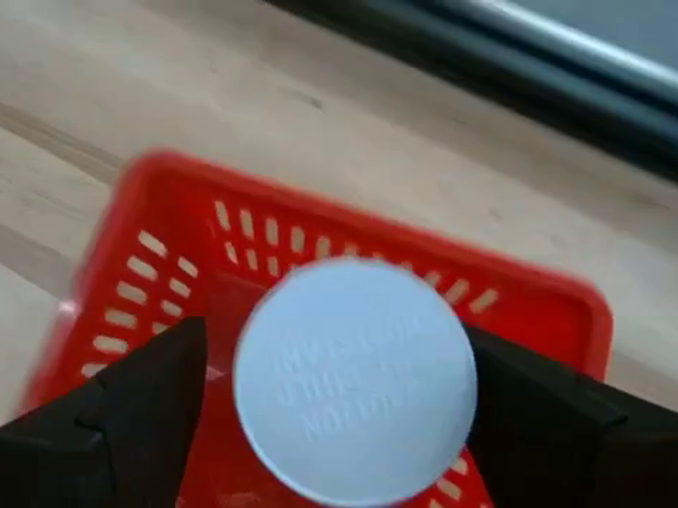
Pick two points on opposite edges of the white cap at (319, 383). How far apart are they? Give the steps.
Real size ~ 4.5 cm
Opposite edges: (235, 383), (476, 383)
Size in the image = 476 - 235 = 241 px
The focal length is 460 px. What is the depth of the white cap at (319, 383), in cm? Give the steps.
Depth = focal length * real size / size in the image = 460 * 4.5 / 241 = 8.6 cm
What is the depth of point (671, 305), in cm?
14.9
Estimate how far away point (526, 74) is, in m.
0.155
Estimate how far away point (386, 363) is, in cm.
8.3
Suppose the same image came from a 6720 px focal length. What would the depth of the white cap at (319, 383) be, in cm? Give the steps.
Depth = focal length * real size / size in the image = 6720 * 4.5 / 241 = 125.5 cm
